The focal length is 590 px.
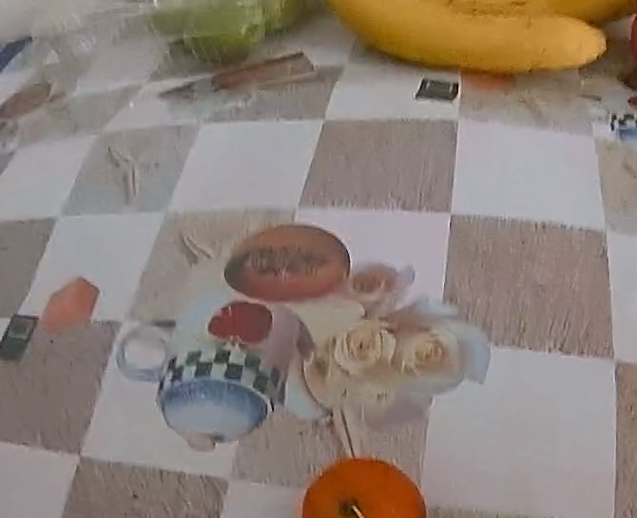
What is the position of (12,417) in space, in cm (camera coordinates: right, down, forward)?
(-13.6, 6.1, 22.7)

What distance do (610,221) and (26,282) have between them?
0.277 meters

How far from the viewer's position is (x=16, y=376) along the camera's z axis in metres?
0.240

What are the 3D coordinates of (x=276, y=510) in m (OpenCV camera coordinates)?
(-0.015, 0.083, 0.182)

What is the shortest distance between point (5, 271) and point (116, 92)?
0.483 feet

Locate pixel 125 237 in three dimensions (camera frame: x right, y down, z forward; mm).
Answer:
(-93, -14, 276)

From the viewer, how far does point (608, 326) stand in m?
0.202

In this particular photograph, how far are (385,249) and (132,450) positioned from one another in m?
0.128

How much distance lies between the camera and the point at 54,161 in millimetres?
328

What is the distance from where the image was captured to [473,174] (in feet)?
0.846

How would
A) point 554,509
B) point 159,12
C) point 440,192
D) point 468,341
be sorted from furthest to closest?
point 159,12, point 440,192, point 468,341, point 554,509

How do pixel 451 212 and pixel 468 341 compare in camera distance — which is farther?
pixel 451 212

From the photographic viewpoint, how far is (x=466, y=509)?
6.72 inches

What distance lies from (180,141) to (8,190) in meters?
0.114

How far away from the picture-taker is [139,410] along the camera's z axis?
217 millimetres

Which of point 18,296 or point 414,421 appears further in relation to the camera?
point 18,296

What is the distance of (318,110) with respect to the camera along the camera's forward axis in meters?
0.305

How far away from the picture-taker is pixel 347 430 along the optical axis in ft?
0.643

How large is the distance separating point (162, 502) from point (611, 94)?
298mm

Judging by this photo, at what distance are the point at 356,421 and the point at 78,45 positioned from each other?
13.25 inches

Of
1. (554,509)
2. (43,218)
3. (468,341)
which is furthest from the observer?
(43,218)

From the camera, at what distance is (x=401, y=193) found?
258 millimetres

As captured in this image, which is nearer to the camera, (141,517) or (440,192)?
(141,517)
